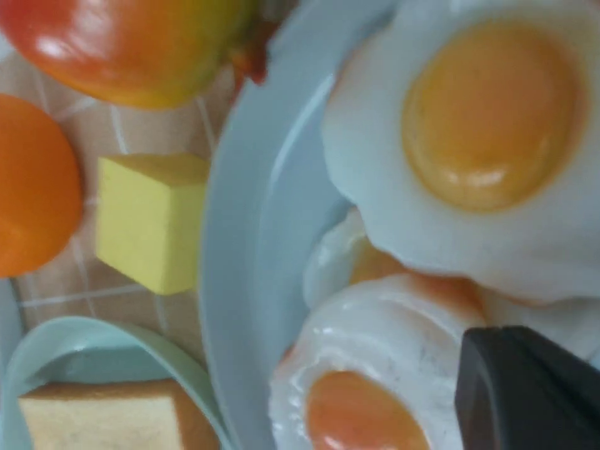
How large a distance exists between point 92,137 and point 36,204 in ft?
0.123

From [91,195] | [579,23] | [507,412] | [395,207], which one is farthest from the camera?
[91,195]

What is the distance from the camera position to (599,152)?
11.5cm

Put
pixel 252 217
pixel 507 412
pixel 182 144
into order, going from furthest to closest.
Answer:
1. pixel 182 144
2. pixel 252 217
3. pixel 507 412

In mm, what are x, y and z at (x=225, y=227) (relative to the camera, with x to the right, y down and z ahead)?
(-23, 1, 173)

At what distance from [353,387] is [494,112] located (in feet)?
0.233

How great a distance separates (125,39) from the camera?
13.1 cm

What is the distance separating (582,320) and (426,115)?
5.7 centimetres

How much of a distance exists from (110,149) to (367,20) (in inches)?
5.22

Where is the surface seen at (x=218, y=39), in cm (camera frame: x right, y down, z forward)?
(-2.1, -4.7, 14.6)

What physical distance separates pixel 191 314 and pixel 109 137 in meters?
0.080

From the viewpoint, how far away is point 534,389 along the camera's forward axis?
0.087 meters

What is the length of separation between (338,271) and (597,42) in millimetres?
80

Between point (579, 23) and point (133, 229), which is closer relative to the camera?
point (579, 23)

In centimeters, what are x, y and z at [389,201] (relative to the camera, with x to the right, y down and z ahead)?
(2.2, -0.6, 14.1)

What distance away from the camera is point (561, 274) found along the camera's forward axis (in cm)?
12.2

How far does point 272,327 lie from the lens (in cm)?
18.1

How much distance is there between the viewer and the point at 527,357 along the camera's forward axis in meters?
0.095

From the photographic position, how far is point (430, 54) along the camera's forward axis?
0.131m

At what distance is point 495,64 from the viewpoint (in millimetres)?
123

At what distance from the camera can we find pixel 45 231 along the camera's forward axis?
225mm

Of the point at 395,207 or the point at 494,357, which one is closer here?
the point at 494,357

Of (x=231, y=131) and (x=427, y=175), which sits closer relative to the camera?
(x=427, y=175)
